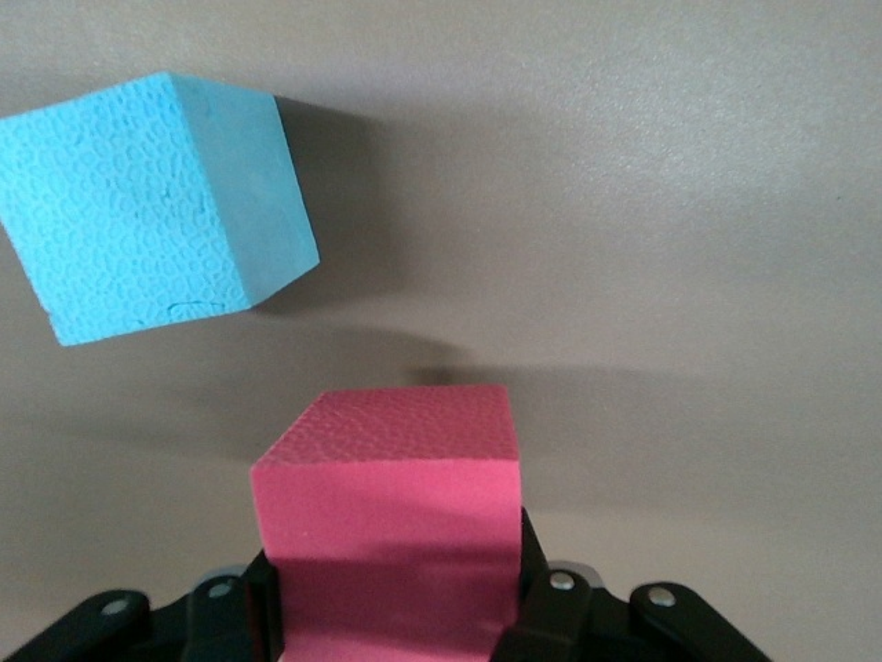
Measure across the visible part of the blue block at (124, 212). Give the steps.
True span ≈ 8.1 cm
Edge pixels: (12, 244), (292, 166)
Span in pixels = √((292 - 12)² + (244 - 166)²) = 291 px
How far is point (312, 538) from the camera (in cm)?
11.2
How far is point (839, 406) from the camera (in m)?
0.199
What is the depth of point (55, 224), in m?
0.134
